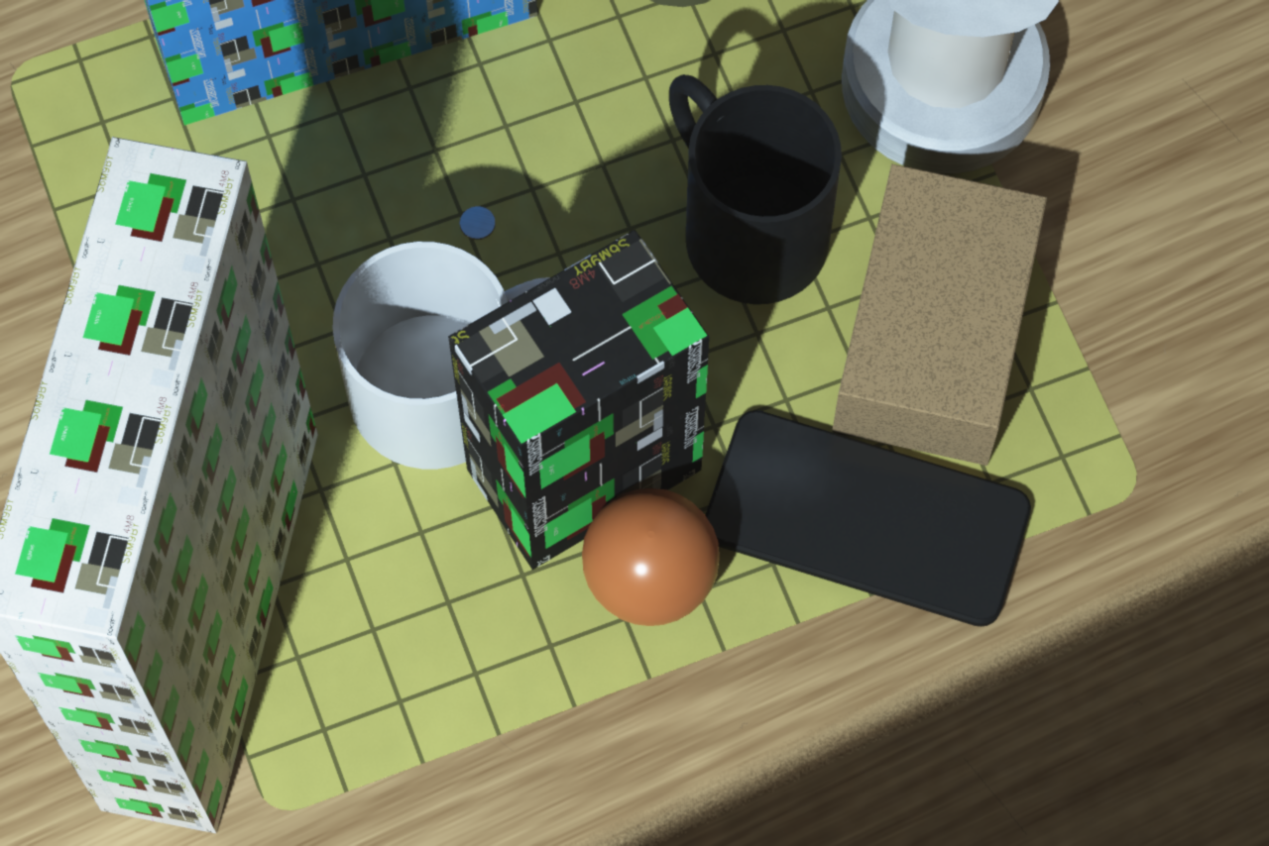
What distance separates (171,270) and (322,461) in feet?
1.042

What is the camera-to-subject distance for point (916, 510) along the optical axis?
1.556m

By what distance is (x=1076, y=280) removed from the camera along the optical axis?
5.286ft

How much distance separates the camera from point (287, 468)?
151.0 centimetres

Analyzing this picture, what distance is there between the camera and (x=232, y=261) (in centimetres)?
129.6

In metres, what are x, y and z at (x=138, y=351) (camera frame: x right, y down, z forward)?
(-0.199, -0.029, 1.256)

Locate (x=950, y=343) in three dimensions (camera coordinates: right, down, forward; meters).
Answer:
(0.155, -0.039, 1.540)

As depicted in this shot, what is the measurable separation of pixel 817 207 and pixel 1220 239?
0.236 m

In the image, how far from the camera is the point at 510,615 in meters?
1.545

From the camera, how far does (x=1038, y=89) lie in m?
1.612

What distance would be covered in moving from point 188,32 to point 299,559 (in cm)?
26.7

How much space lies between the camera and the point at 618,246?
1.427 meters

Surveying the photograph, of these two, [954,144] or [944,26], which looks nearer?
[944,26]

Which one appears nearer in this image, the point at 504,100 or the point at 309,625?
the point at 309,625

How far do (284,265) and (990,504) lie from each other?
38.1cm

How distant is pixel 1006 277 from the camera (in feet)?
5.095

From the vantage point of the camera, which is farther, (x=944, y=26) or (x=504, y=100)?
(x=504, y=100)
